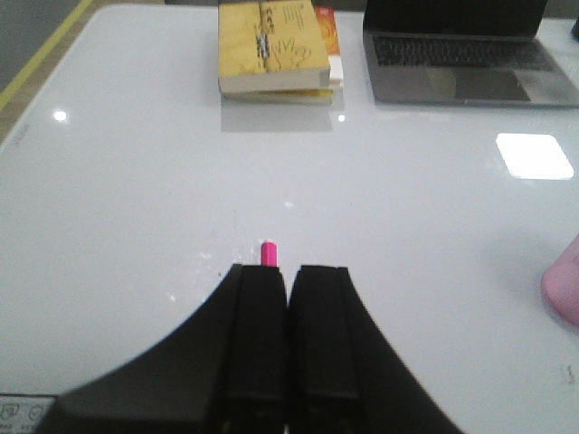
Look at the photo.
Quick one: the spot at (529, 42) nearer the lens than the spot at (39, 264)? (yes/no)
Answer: no
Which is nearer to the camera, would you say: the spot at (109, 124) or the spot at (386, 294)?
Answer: spot at (386, 294)
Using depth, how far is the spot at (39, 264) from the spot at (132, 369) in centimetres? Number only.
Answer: 42.3
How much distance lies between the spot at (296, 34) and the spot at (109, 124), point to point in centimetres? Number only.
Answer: 28.0
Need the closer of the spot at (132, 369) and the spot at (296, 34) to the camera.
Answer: spot at (132, 369)
